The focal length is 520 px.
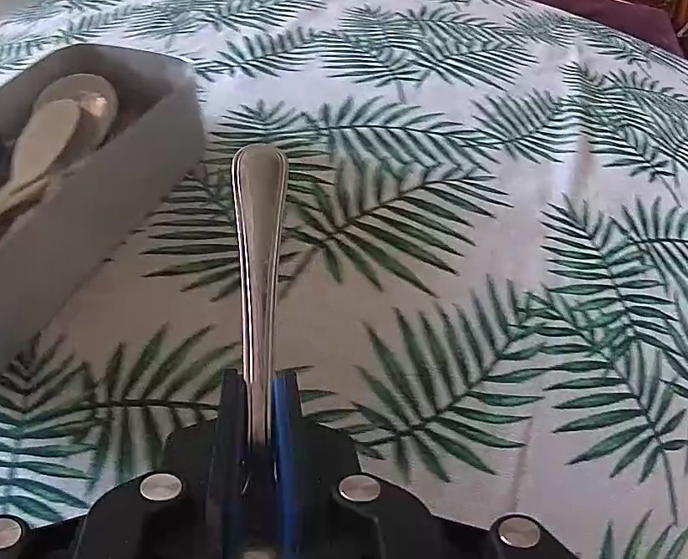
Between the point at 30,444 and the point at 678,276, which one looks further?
the point at 678,276

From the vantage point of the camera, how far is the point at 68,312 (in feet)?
0.69

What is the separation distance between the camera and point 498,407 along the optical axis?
0.20 meters

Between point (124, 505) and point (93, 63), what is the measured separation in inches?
11.77

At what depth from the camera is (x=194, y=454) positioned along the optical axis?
0.09 metres

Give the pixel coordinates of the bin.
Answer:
[110,215]

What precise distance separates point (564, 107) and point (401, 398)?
0.27m

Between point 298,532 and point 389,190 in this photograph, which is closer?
point 298,532

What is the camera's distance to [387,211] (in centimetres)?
26.3

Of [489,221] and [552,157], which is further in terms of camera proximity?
[552,157]

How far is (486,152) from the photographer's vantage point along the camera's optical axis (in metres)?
0.30

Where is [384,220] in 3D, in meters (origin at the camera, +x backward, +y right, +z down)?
(-0.259, 0.021, -0.030)

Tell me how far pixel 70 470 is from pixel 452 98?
0.32 m

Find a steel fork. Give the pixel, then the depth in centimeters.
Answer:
(257, 247), 15.2 centimeters

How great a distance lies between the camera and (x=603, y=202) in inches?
11.13

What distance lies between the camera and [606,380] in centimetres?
20.7

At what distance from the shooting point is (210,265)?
233 mm

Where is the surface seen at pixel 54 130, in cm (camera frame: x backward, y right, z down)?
(-25.8, -16.7, -8.8)

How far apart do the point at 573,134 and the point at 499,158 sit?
0.07m
